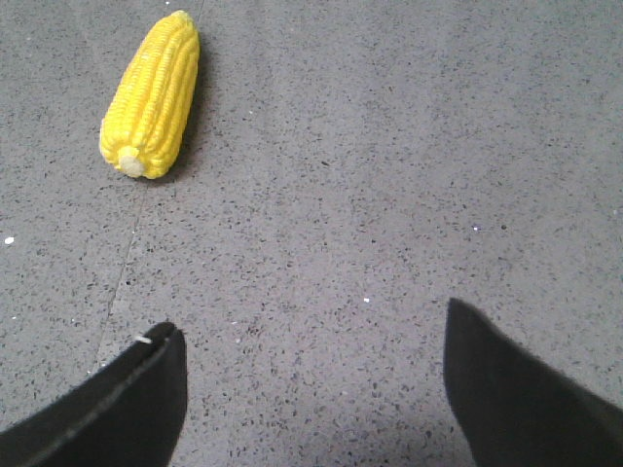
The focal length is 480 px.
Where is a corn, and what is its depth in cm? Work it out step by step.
Position in the image: (143, 124)
Endpoints: (119, 84), (190, 102)
Size in pixels = √((190 − 119)² + (102 − 84)²) = 73 px
Physical size ≈ 4.9 cm
Depth = focal length × physical size ÷ size in pixels = 480 × 4.9 ÷ 73 = 32.2 cm
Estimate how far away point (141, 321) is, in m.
0.27
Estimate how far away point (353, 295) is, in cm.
27.8
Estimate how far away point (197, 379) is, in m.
0.25
